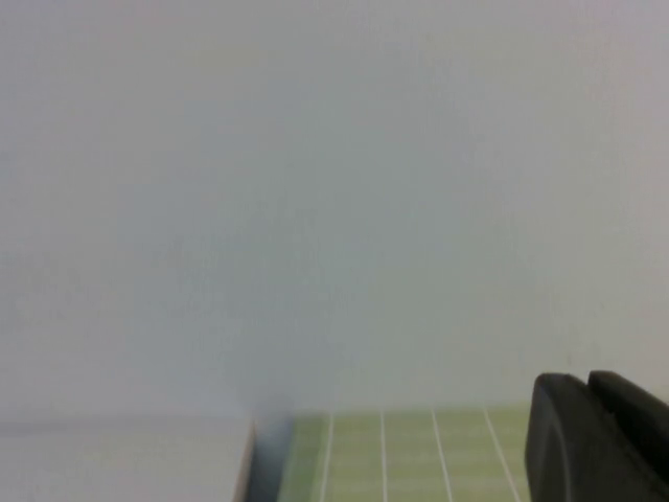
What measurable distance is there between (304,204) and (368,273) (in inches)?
3.85

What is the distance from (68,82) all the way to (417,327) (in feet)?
1.412

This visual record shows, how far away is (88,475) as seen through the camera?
2.138ft

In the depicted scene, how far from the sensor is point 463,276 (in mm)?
647

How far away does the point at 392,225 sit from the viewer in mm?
638

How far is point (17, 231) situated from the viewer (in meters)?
0.679

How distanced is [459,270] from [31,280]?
461 millimetres

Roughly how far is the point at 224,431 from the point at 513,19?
1.687 feet

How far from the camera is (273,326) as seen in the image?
68.6 cm

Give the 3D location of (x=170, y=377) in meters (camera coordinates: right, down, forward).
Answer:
(-0.182, 0.134, 0.720)

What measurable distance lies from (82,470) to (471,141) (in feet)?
1.707

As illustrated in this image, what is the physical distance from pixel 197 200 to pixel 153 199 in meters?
0.046

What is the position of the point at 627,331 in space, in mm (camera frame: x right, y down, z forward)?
(302, 73, 648)

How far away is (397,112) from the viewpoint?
60.3 centimetres

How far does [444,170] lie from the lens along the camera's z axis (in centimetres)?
61.6

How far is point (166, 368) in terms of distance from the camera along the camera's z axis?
0.717 m

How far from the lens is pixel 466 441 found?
630mm

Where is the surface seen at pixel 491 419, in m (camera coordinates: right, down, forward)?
(0.168, 0.168, 0.664)
